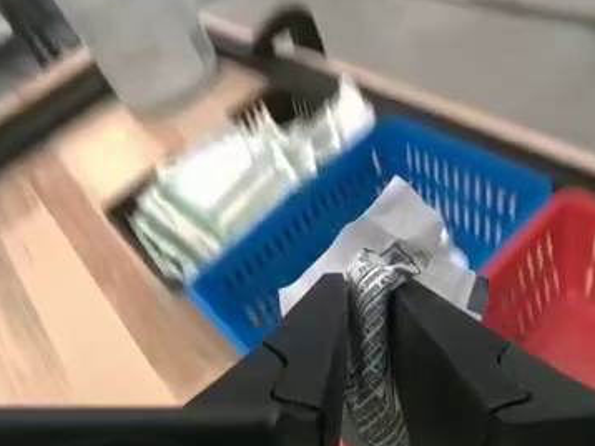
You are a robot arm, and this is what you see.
How far from the tips of my gripper is the blue bin at column 484, row 192 (meters)? Reply in plain English.
The distance separating the blue bin at column 484, row 192 from the fingertips is 0.188 m.

